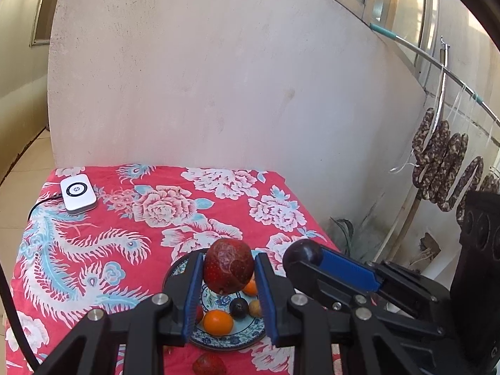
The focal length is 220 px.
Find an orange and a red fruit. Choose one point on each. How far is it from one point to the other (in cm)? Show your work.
Orange: at (217, 322), depth: about 20.8 cm
Red fruit: at (228, 260), depth: about 11.4 cm
Gap across the image: about 9.9 cm
Depth gap = 20.8 - 11.4 = 9.4 cm
Straight-line distance = sqrt(gap across the image^2 + depth gap^2) = sqrt(9.9^2 + 9.4^2) = 13.7 cm
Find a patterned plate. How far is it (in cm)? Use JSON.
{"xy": [248, 330], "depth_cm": 23.1}
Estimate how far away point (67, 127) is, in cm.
32.3
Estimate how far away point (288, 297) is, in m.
0.080
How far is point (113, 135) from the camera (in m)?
0.378
